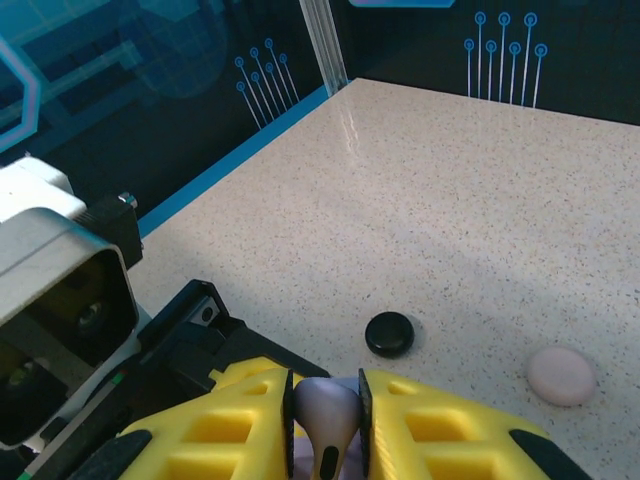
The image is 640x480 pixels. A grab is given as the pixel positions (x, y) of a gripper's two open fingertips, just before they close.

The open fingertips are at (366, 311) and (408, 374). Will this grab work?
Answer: Yes

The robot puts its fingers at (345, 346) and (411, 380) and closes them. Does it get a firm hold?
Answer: No

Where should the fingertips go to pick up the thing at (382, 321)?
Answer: [[357, 348], [424, 328]]

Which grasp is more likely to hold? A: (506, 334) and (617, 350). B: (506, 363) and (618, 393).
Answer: B

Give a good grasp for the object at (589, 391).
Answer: [[514, 361], [608, 399]]

